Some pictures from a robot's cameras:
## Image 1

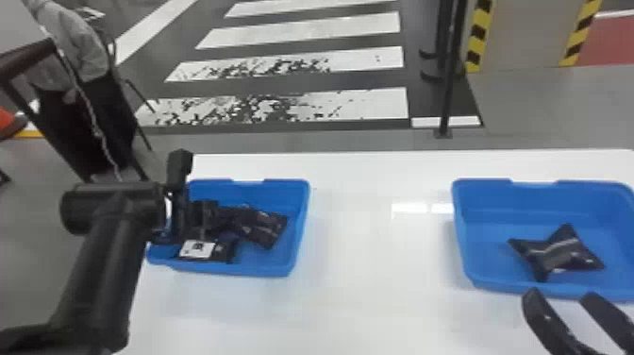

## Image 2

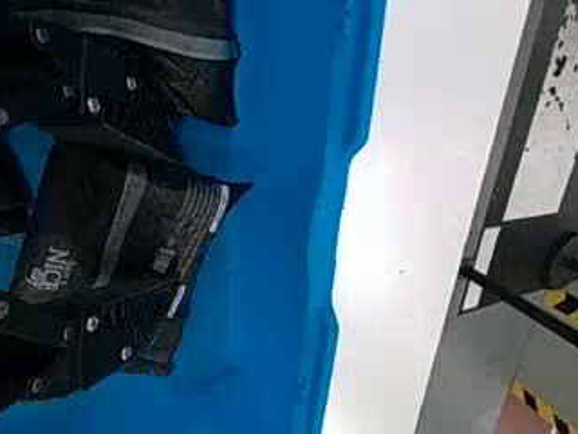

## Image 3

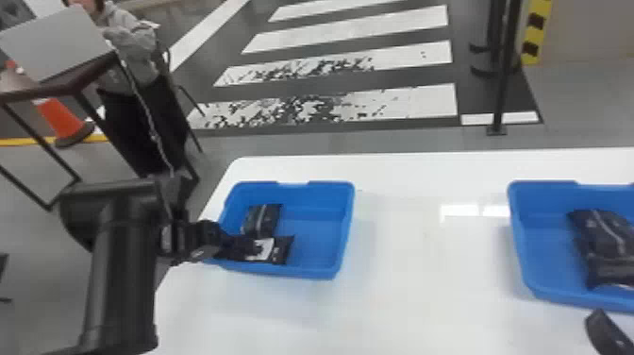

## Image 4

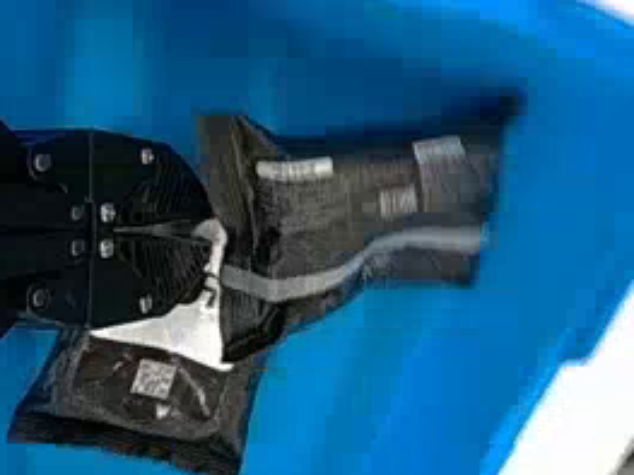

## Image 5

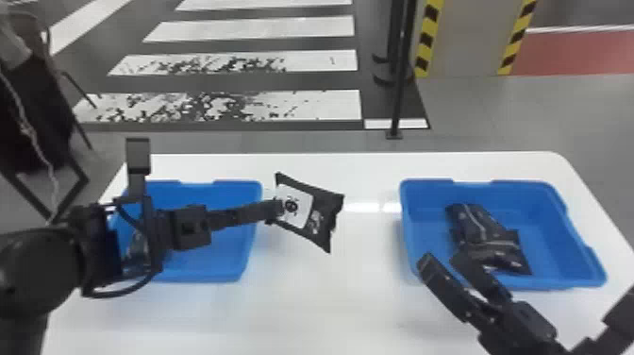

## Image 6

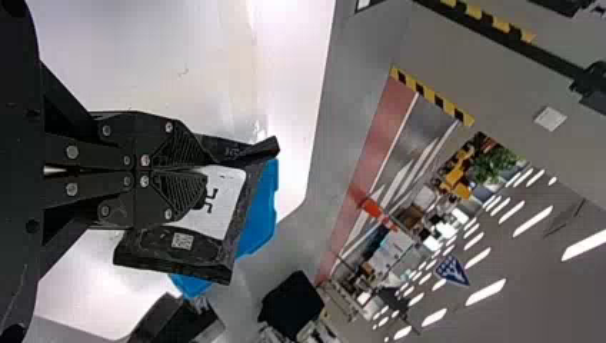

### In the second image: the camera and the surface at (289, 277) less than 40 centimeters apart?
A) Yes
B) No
A

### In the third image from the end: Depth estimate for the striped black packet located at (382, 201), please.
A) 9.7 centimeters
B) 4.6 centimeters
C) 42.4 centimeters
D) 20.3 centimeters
D

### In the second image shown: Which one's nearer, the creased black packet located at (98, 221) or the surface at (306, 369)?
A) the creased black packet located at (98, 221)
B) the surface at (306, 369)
A

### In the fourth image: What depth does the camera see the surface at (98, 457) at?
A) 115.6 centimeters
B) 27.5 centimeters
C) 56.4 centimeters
B

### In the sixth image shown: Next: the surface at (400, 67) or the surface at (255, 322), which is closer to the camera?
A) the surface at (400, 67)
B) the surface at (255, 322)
A

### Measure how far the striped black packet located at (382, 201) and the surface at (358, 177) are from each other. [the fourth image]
1.5 centimeters

